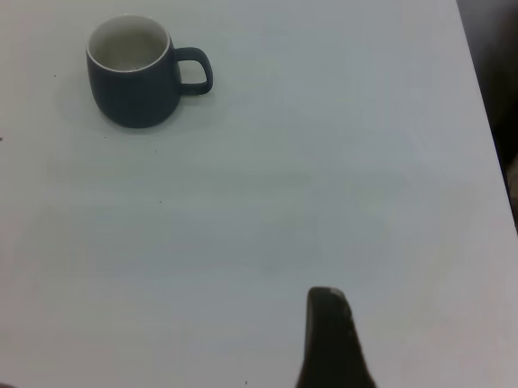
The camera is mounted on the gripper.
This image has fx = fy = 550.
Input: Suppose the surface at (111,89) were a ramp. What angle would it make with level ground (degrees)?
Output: about 87 degrees
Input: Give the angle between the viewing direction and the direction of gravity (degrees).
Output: about 30 degrees
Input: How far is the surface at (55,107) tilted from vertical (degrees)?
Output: about 90 degrees
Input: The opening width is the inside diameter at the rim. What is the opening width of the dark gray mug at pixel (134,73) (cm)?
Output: about 7.7cm
